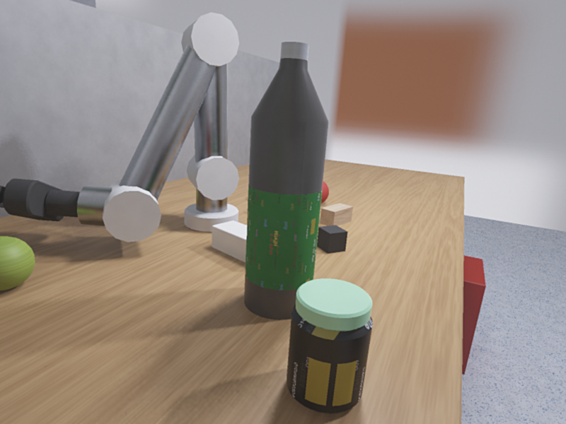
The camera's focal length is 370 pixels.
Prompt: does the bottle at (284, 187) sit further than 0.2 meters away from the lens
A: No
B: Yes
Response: B: Yes

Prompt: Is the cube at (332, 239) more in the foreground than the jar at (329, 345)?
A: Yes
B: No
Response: B: No

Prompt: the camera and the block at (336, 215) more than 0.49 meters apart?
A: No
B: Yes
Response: B: Yes

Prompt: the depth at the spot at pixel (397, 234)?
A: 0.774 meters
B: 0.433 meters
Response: A: 0.774 meters

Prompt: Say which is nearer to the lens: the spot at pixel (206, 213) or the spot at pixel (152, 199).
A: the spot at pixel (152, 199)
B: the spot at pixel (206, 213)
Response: A: the spot at pixel (152, 199)

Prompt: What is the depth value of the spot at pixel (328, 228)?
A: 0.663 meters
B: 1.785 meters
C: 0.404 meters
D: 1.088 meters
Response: A: 0.663 meters

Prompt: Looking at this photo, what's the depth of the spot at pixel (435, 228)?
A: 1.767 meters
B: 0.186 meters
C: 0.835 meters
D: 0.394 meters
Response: C: 0.835 meters

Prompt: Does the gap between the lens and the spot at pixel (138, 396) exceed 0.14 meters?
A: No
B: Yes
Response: B: Yes

